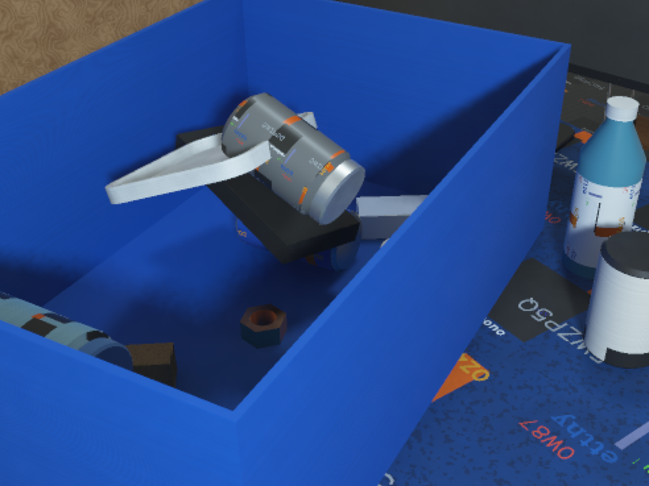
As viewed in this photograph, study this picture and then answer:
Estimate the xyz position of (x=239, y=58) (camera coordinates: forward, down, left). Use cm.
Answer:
(106.8, -22.3, 10.2)

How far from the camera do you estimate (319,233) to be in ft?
2.704

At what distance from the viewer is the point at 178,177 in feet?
2.304

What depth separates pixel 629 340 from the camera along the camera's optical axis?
0.766 metres

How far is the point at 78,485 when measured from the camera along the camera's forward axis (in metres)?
0.555

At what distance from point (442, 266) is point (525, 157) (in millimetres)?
204

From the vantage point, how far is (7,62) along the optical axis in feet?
4.096

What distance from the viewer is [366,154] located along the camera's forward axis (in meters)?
1.063

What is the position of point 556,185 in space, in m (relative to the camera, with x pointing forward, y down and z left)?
(1.076, -0.073, -0.290)

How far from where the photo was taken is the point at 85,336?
2.038 ft

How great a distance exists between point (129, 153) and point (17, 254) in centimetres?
16.8

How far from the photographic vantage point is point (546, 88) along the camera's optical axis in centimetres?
83.0

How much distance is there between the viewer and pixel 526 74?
2.974 ft

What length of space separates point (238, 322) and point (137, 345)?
0.370 ft

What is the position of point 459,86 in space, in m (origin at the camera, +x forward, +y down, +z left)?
(0.953, -0.172, -0.149)
